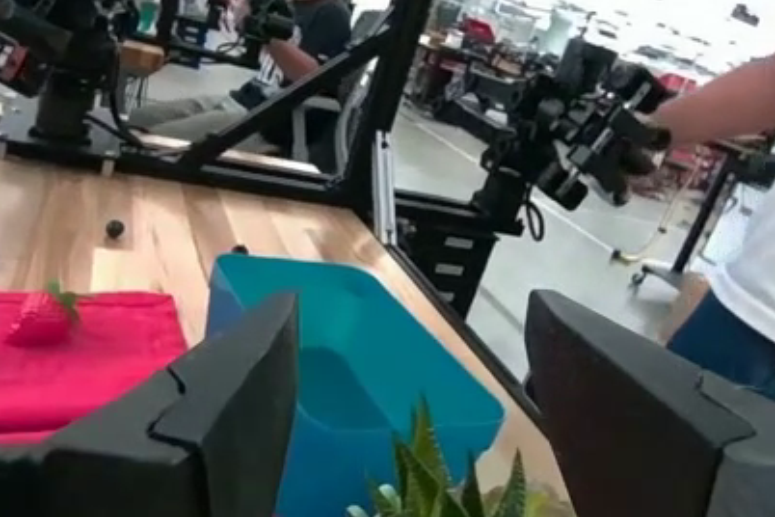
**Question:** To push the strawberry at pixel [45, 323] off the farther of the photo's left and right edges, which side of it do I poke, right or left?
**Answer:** left

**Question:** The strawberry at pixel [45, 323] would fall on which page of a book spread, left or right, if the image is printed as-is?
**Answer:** left

